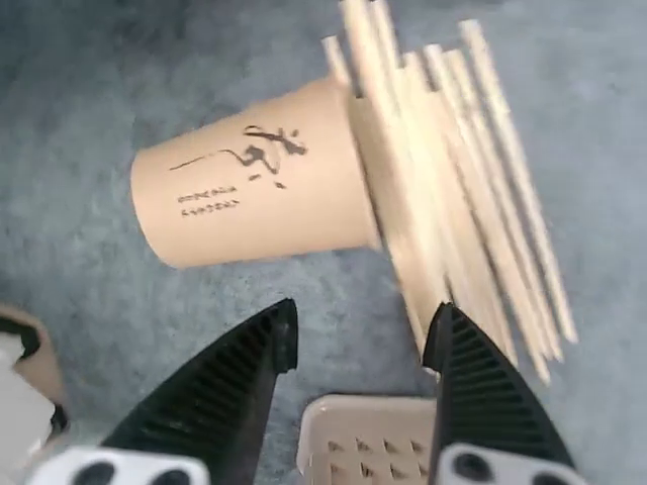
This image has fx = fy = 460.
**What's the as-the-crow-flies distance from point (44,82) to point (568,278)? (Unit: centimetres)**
30.3

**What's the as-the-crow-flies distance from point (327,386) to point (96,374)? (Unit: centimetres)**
13.5

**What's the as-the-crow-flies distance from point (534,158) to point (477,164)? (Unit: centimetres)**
3.4

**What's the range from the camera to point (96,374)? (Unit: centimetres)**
26.1

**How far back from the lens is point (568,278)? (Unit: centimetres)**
28.6

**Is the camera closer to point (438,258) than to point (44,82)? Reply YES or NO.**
NO

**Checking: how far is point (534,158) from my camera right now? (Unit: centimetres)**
25.3

